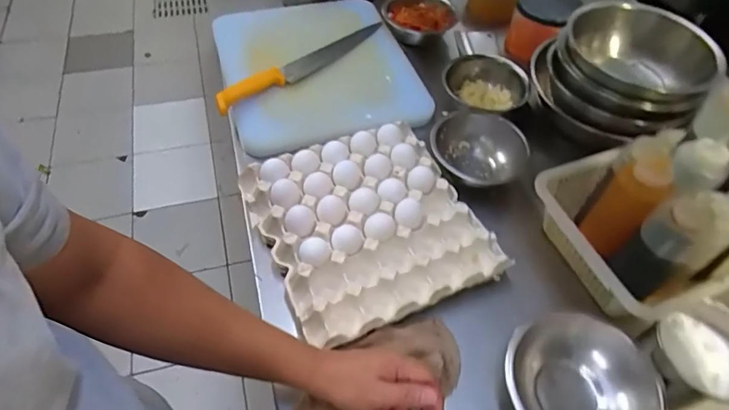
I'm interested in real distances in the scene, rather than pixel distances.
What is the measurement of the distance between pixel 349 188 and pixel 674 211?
402 millimetres

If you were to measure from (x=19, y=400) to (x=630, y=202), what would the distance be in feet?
2.045

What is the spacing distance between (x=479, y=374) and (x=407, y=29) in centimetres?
71.6

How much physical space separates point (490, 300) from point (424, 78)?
18.99 inches

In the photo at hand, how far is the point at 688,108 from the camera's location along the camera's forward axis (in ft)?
2.390

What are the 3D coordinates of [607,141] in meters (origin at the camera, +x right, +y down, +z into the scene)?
(0.377, -0.098, 0.747)

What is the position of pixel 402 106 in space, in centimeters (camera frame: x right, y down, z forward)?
(6.6, -17.2, 84.6)

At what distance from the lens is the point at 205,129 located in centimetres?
228.5

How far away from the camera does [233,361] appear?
1.582 ft

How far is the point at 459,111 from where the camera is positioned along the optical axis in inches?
32.04

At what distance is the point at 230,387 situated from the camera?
1358 mm

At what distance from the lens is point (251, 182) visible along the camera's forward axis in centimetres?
71.6

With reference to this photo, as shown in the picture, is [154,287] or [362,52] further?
[362,52]

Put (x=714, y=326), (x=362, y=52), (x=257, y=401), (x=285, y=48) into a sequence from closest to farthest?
(x=714, y=326), (x=362, y=52), (x=285, y=48), (x=257, y=401)

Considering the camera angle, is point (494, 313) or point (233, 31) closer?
point (494, 313)

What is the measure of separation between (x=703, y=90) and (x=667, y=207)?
0.295 metres

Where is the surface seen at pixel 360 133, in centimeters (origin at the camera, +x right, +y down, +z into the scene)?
(-0.6, -11.2, 76.4)

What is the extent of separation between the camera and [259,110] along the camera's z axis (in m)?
0.837

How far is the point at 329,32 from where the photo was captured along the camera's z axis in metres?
1.082

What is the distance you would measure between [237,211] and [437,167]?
4.391 feet

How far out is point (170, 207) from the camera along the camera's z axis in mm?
2084

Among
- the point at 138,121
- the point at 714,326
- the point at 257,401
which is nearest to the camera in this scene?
the point at 714,326

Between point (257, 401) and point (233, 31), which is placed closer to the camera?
point (233, 31)
